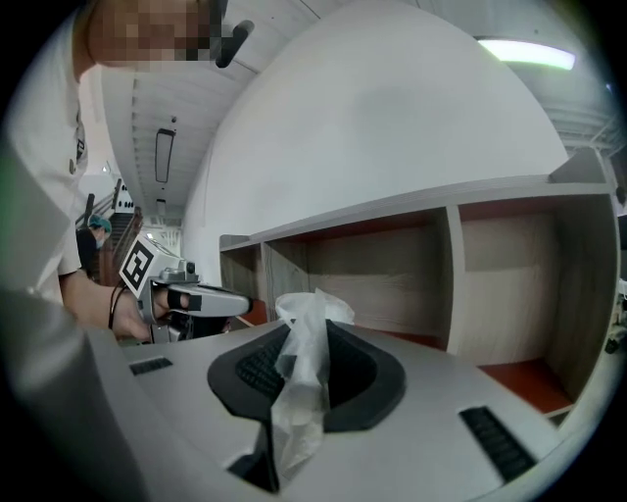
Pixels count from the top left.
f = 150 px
the spot at pixel (215,242) distance from lens ... 97.7 cm.
depth reading for the spot at pixel (373,241) ... 28.9 cm.
distance from camera to the spot at pixel (339,113) ... 33.1 cm.
farther of the spot at pixel (181,206) and the spot at pixel (283,189) ... The spot at pixel (181,206).
